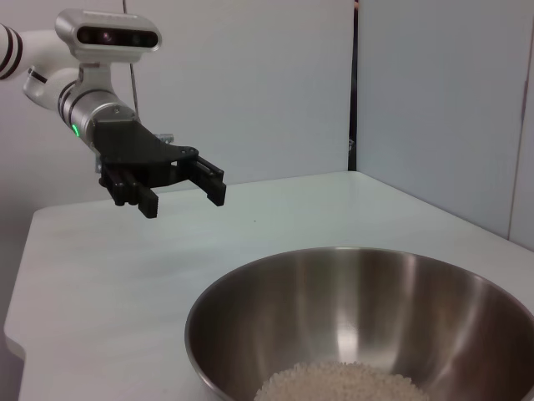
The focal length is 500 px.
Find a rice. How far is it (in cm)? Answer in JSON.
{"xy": [341, 383], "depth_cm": 38.4}
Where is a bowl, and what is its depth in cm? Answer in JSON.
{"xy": [333, 292], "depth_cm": 42.6}
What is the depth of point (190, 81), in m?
0.877
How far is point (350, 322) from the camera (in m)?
0.423
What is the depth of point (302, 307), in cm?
42.0
